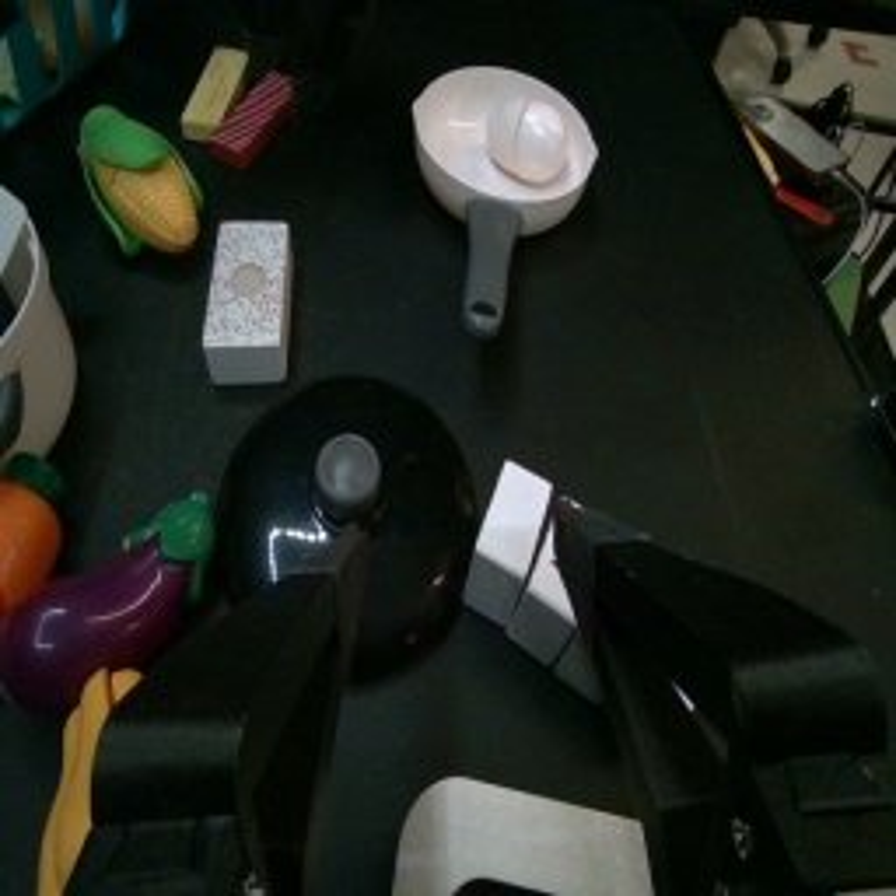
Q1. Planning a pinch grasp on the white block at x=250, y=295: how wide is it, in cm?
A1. 3.9cm

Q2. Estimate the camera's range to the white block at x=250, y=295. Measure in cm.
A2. 27.2cm

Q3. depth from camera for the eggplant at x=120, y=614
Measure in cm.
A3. 18.3cm

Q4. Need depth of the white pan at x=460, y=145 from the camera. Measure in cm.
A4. 37.8cm

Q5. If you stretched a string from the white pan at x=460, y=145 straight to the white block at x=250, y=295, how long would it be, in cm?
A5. 18.1cm

